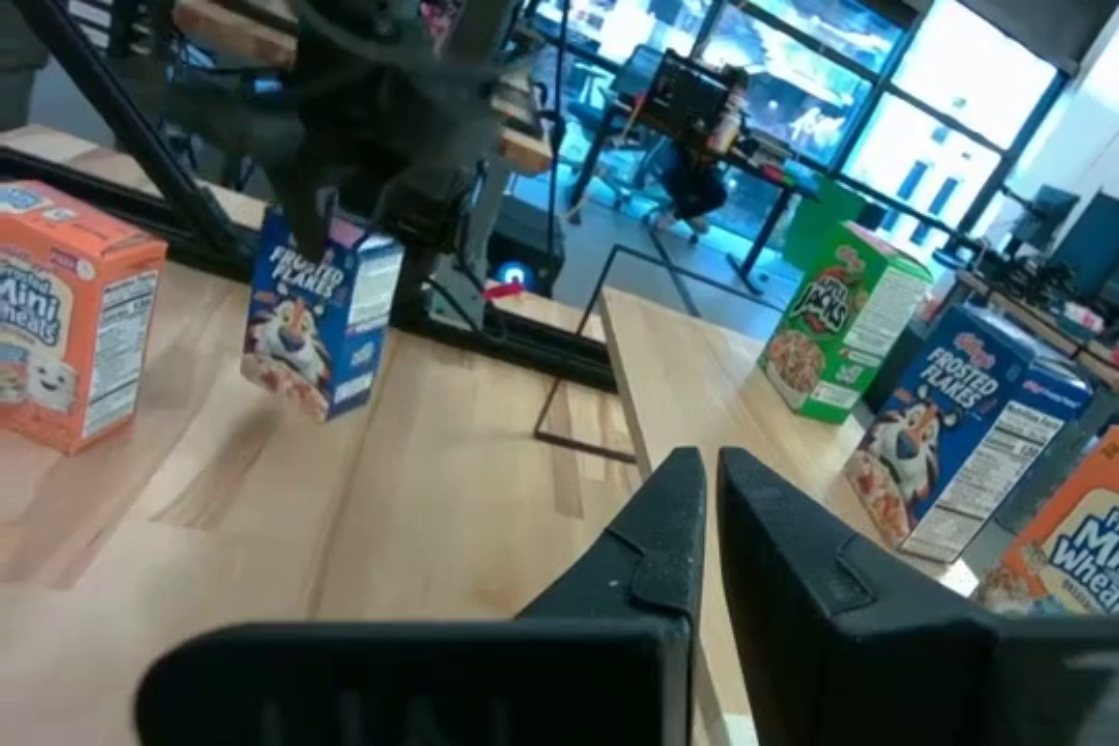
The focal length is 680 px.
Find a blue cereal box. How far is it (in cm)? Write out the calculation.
Pixel: (991, 392)
Edge pixels: (894, 395), (1017, 479)
Apparent size = sqrt((1017 - 894)^2 + (479 - 395)^2) = 149 px
Physical size: about 7.7 cm
Distance from the camera = focal length * physical size / apparent size = 680 * 7.7 / 149 = 35.1 cm
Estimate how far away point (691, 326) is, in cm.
52.5
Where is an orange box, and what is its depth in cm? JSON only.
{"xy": [79, 260], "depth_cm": 31.9}
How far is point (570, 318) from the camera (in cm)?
79.7
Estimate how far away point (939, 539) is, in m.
0.355
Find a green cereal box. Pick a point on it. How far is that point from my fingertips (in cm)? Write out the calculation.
Where the fingertips would meet: at (724, 484), depth: about 10.9 cm
Green cereal box: at (863, 289), depth: about 42.8 cm
Ahead = object depth - fingertip depth = 42.8 - 10.9 = 31.9 cm
Right of the fingertips: about 11.9 cm
Down from the fingertips: about -6.9 cm
Straight-line distance = sqrt(ahead^2 + right^2 + down^2) = sqrt(31.9^2 + 11.9^2 + (-6.9)^2) = 34.7 cm
